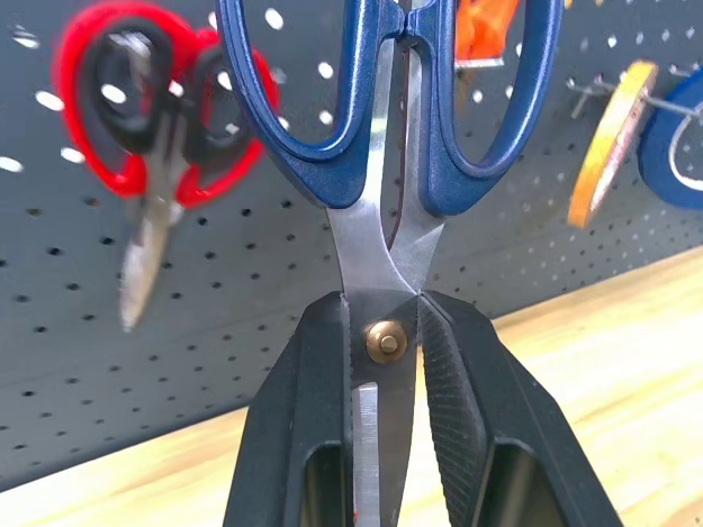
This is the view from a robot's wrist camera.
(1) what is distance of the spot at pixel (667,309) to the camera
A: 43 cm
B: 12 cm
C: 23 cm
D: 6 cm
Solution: A
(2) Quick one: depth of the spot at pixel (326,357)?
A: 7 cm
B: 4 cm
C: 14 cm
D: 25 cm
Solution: A
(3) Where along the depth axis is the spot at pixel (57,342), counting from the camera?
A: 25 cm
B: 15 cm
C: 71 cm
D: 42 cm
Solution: A
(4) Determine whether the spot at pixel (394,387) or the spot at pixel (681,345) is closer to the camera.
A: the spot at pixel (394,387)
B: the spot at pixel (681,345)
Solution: A
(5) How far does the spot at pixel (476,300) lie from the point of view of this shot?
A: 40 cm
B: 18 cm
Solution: A
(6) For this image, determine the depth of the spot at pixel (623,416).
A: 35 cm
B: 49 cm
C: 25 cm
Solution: A
